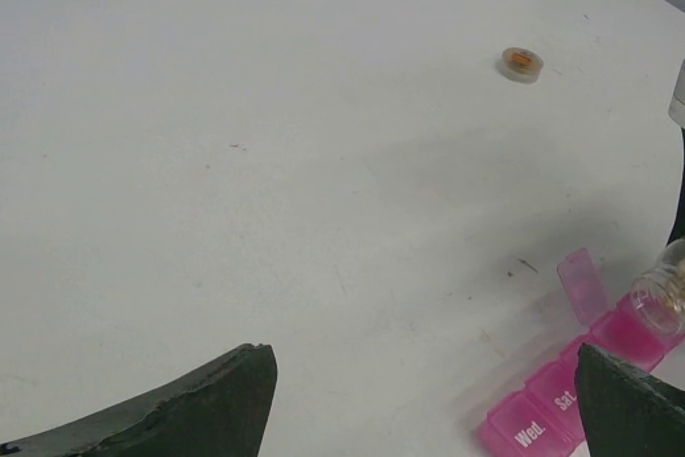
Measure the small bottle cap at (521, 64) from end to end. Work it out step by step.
True span ~ 3.8 cm
Edge pixels: (502, 58), (541, 71)
Span in the image = sqrt((541 - 502)**2 + (71 - 58)**2) = 41 px
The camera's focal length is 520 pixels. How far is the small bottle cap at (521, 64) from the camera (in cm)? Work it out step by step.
Distance = focal length * true span / span in the image = 520 * 3.8 / 41 = 48.2 cm
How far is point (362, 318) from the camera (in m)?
0.291
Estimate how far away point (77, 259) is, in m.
0.281
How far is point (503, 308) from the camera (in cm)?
31.3
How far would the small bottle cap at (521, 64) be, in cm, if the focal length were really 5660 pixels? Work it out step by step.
Distance = focal length * true span / span in the image = 5660 * 3.8 / 41 = 524.6 cm
